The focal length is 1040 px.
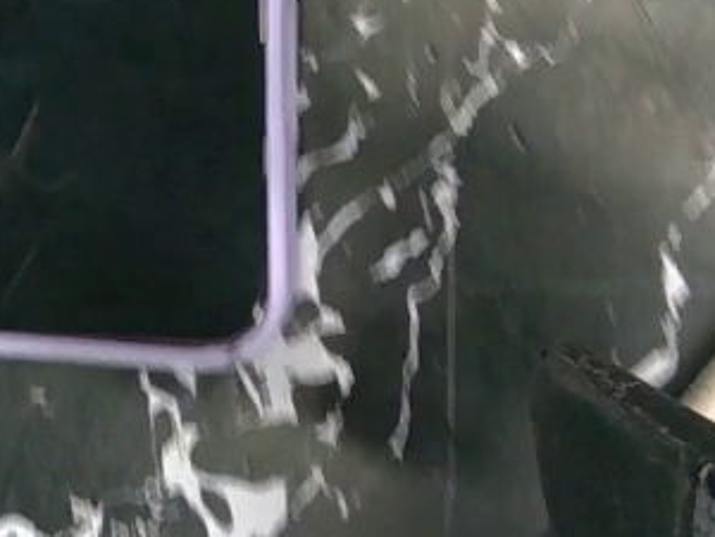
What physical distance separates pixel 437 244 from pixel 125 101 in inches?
2.48

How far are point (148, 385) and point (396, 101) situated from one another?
0.075 metres

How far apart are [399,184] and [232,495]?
0.071 metres

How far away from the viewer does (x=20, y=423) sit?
211 millimetres

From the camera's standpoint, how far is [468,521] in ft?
0.663

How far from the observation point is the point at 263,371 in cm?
20.2

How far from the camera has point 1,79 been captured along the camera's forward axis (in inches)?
7.38

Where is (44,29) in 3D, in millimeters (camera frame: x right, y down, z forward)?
(-58, -44, 184)

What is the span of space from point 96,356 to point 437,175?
7.2cm

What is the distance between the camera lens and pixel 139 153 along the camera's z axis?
186mm

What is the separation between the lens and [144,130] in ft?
0.606

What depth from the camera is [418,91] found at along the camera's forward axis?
189 mm

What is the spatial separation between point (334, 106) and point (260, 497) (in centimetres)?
7.9

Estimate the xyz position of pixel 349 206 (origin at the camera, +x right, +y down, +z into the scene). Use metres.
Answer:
(-0.002, -0.012, 0.194)

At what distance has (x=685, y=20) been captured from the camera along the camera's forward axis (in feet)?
0.595

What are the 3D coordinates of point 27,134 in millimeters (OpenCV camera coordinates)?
(-62, -25, 188)

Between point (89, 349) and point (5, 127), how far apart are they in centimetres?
4.4

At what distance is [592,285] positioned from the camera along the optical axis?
0.191 meters
